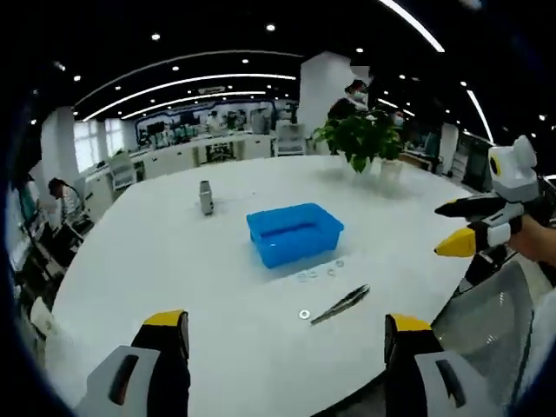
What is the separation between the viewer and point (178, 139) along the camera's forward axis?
396.9cm

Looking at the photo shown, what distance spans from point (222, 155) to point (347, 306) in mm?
4665

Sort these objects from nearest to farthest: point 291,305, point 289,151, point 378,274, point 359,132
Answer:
point 291,305 → point 378,274 → point 359,132 → point 289,151

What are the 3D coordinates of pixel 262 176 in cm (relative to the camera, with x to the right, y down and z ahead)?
(-10.5, -19.9, 72.3)

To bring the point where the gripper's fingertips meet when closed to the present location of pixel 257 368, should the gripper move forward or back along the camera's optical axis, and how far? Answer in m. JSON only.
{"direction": "forward", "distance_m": 0.054}

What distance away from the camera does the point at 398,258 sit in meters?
0.328

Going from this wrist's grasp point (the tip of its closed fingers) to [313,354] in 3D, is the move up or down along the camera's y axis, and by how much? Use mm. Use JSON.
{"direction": "down", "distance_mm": 102}

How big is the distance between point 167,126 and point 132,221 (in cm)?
507.3

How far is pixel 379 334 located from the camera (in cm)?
20.1

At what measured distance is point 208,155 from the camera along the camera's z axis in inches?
159.86

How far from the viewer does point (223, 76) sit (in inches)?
131.48

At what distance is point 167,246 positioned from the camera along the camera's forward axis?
14.02 inches

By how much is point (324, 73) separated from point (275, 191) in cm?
329.6

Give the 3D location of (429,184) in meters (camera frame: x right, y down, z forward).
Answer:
(0.770, -0.225, 0.766)

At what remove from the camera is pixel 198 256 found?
0.335 m

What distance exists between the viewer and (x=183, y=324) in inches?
3.18

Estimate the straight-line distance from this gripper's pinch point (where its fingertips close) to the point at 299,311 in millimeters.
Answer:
144

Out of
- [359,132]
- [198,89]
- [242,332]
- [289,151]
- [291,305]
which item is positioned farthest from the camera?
[198,89]

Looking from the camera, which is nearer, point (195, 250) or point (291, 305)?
point (291, 305)

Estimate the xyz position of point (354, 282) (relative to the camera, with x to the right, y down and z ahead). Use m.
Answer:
(0.110, 0.096, 0.285)

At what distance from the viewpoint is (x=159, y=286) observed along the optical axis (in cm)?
26.2

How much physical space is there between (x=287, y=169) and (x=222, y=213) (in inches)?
16.86

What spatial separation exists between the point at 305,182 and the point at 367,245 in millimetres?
386

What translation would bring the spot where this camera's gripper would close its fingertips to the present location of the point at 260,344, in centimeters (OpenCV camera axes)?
(-4.0, 9.5, 8.4)

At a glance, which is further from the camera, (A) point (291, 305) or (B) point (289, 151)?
(B) point (289, 151)

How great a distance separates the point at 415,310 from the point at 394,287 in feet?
0.197
